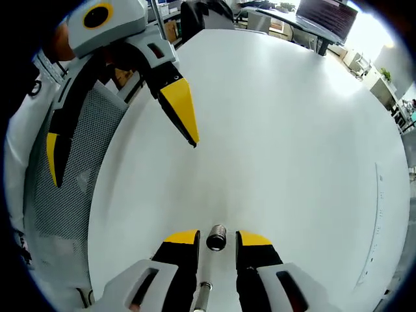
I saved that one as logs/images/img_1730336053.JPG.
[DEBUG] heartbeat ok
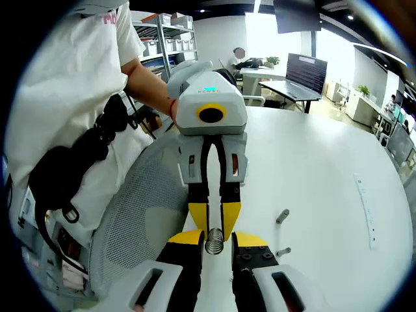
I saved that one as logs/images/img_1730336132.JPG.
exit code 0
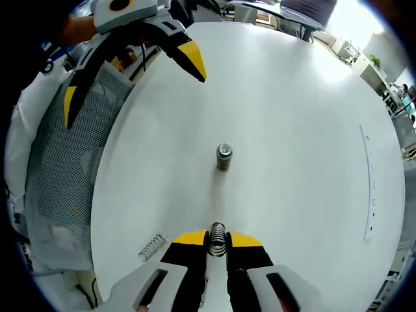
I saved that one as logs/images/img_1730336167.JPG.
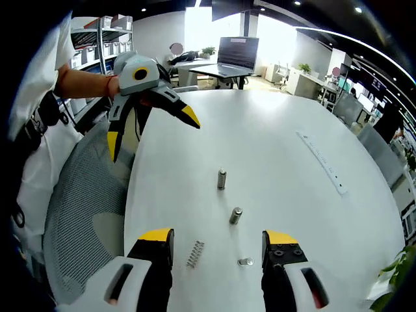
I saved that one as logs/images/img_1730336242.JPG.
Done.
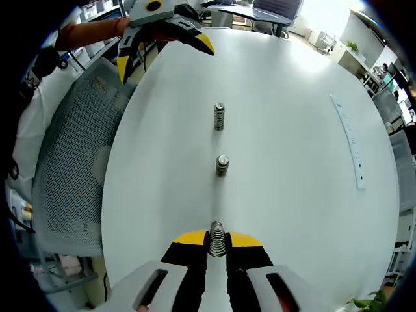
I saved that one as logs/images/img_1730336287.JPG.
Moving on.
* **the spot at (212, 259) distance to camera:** 18 cm
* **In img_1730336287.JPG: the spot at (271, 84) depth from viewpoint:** 27 cm
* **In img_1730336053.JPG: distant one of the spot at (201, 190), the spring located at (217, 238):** The spot at (201, 190)
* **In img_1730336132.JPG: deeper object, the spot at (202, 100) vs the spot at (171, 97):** The spot at (171, 97)
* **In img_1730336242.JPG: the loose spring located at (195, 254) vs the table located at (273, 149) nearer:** The loose spring
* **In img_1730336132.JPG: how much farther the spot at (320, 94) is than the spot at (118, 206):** 33 cm
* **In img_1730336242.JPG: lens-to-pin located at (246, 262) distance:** 18 cm
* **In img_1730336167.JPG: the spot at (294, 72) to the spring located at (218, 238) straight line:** 36 cm
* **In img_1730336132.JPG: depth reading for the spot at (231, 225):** 14 cm
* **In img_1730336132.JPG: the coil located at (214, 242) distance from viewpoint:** 12 cm
